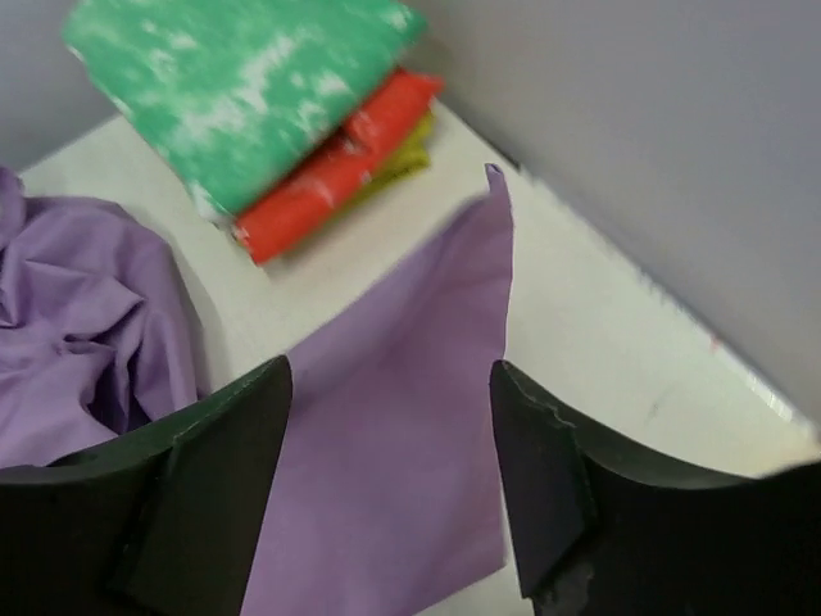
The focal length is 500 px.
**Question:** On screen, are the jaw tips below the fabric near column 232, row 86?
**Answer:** Yes.

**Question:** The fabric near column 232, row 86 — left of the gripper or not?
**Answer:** Yes

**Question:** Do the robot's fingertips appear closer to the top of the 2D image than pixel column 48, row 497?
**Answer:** Yes.

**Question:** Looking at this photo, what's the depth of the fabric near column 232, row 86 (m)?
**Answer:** About 0.462m.

